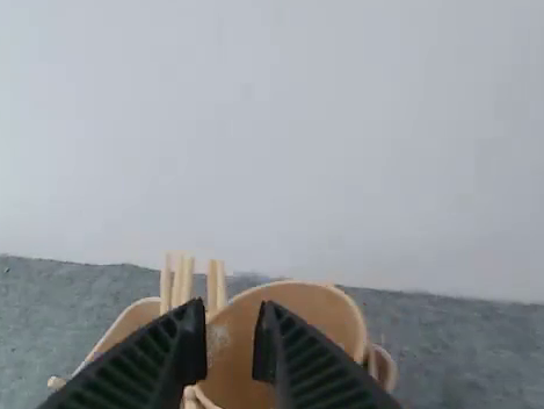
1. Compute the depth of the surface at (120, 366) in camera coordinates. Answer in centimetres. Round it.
10
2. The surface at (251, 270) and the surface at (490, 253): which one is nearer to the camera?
surface at (490, 253)
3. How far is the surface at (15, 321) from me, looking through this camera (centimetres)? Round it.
48
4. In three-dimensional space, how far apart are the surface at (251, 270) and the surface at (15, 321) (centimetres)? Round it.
23
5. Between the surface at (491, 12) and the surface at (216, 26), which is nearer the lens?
surface at (491, 12)
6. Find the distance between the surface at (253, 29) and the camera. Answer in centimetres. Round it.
39
